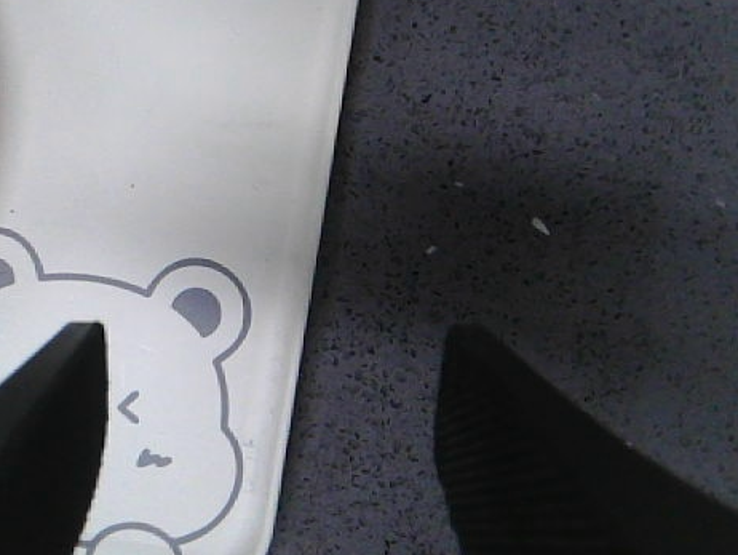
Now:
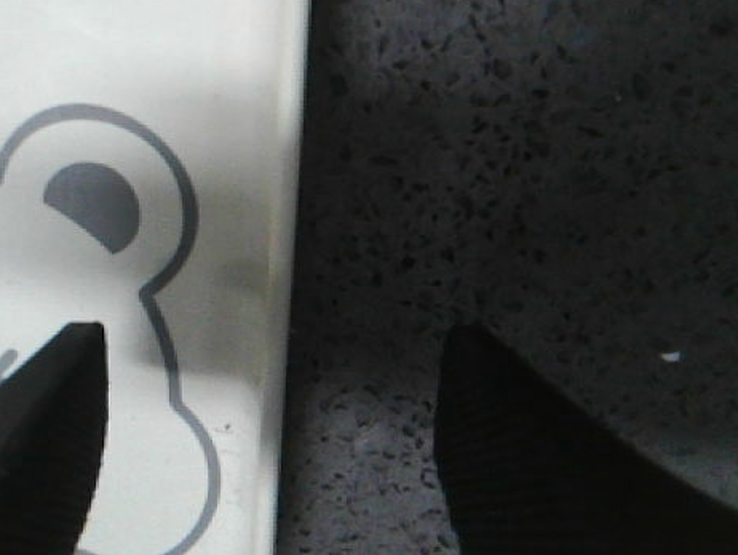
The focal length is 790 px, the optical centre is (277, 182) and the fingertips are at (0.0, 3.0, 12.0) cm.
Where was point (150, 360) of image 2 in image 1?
[213, 401]
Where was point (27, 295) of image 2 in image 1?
[151, 359]
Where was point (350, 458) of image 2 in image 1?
[314, 467]
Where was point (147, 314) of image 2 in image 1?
[216, 373]
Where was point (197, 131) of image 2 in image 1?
[256, 271]
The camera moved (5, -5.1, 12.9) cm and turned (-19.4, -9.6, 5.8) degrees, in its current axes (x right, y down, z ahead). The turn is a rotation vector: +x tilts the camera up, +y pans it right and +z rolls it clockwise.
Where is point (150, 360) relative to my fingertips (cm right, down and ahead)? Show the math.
Same point in image 1: (213, 401)
Lens distortion: small
Without the rotation = (213, 401) rotated by (19.4, 9.6, -5.8) degrees = (355, 127)
Parallax in y = 127 - 360 = -233 px
Pixels from centre = 127 - 182 = -55 px
Depth = (focal length · move down - pixels from centre · move ahead) / parallax = (790 · (-5.1) - (-55) · 12.9) / (-233) = (-4029 - (-709.5)) / (-233) = -3319.5 / (-233) = 14.2 cm
Right of the camera = (x - centre x) · depth / focal length = (150 - 277) · 14.2 / 790 = -2.3 cm
Down from the camera = (y - centre y) · depth / focal length = (360 - 182) · 14.2 / 790 = 3.2 cm
From the fingertips = (right, down, depth) - fingertips = (-2.3, 3.2, 14.2) - (0.0, 3.0, 12.0) = (-2.3, 0.2, 2.2) cm
Would closing now pinch that exact spot? no
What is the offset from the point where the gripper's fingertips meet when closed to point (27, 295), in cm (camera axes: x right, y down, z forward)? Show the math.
Same point in image 1: (151, 359)
Lens distortion: small
Without the rotation = (151, 359) rotated by (19.4, 9.6, -5.8) degrees = (291, 92)
Parallax in x = 291 - 27 = 264 px
Pixels from centre = 291 - 277 = 14 px
Depth = (focal length · move right - pixels from centre · move ahead) / parallax = (790 · 5 - 14 · 12.9) / 264 = (3950 - 180.6) / 264 = 3769.4 / 264 = 14.3 cm
Right of the camera = (x - centre x) · depth / focal length = (27 - 277) · 14.3 / 790 = -4.5 cm
Down from the camera = (y - centre y) · depth / focal length = (295 - 182) · 14.3 / 790 = 2.0 cm
From the fingertips = (right, down, depth) - fingertips = (-4.5, 2.0, 14.3) - (0.0, 3.0, 12.0) = (-4.5, -1.0, 2.3) cm
Would closing now pinch that exact spot? no
